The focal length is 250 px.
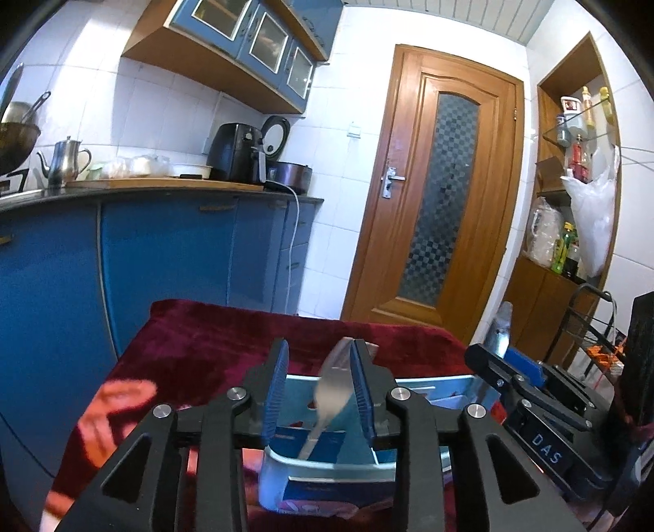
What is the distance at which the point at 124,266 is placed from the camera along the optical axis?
1.409ft

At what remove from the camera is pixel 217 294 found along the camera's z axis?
2.669ft

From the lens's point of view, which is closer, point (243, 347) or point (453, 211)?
point (243, 347)

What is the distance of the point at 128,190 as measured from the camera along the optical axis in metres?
0.375

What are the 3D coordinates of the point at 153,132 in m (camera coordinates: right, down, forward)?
(-0.728, -0.633, 0.766)

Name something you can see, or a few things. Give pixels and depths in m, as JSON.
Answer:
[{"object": "dark red cloth", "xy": [212, 335], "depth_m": 0.337}, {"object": "steel fork", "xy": [333, 384], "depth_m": 0.144}, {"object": "light blue plastic bin", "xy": [327, 470], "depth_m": 0.091}, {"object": "wooden door", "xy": [441, 204], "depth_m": 1.253}]

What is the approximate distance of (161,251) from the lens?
531mm

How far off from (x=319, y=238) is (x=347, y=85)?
40.35 inches

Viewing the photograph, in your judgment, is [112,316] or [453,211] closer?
[112,316]

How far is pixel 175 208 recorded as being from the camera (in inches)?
21.03

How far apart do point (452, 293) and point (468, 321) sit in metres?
0.211

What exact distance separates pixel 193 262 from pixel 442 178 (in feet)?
4.224

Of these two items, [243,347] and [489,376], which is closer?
[489,376]

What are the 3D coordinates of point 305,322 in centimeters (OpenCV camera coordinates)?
(-2.9, 7.6, 43.5)

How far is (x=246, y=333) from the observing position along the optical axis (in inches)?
14.32

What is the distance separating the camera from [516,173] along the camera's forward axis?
1.039 metres

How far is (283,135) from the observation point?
53.87 inches

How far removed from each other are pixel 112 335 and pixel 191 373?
0.378 m
